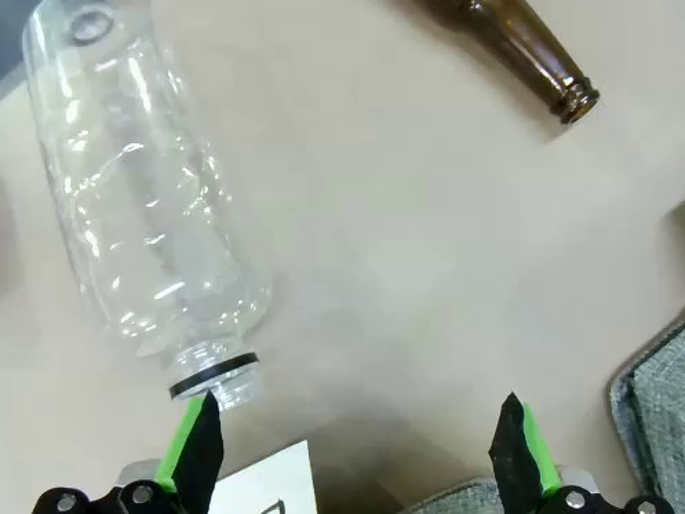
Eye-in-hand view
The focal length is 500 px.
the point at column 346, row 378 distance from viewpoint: 9.4 inches.
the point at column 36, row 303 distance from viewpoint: 10.4 inches.
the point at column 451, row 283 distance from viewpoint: 9.4 inches.
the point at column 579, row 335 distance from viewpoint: 9.0 inches.
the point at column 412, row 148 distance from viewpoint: 9.9 inches.
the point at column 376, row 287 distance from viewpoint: 9.6 inches.
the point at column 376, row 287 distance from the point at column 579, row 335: 4.1 inches.
